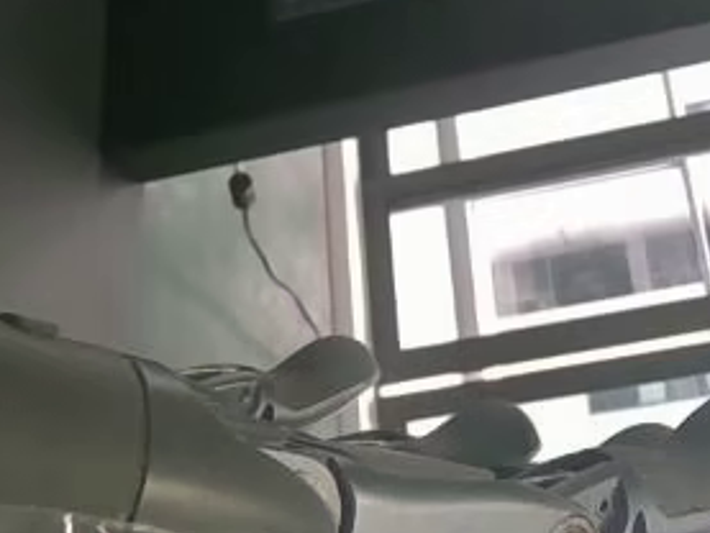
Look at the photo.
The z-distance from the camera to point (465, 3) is 19.9 inches.
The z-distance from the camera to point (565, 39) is 19.1 inches.
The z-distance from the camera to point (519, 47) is 19.4 inches.
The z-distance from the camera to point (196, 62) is 21.5 inches.
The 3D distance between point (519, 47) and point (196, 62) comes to 6.3 inches.
